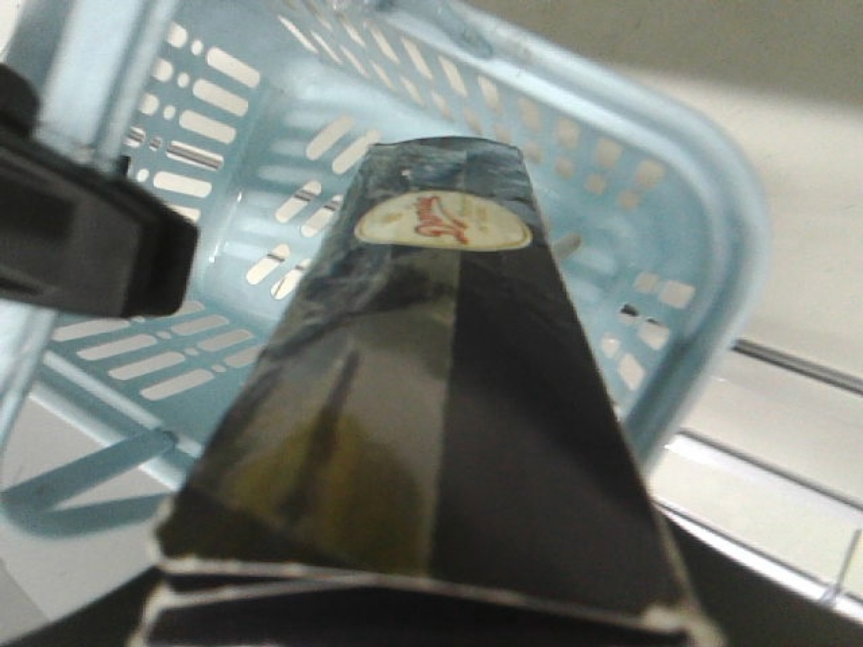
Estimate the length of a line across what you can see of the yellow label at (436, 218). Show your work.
True size: about 3.1 cm
Endpoints: (366, 213), (524, 225)
Size in the image = sqrt((524 - 366)^2 + (225 - 213)^2) = 158 px
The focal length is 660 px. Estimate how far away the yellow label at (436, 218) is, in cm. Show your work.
Distance = focal length * true size / size in the image = 660 * 3.1 / 158 = 12.9 cm
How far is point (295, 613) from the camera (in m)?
0.063
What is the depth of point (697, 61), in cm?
30.2
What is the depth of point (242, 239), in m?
0.379
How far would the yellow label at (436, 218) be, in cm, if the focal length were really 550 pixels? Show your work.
Distance = focal length * true size / size in the image = 550 * 3.1 / 158 = 10.8 cm
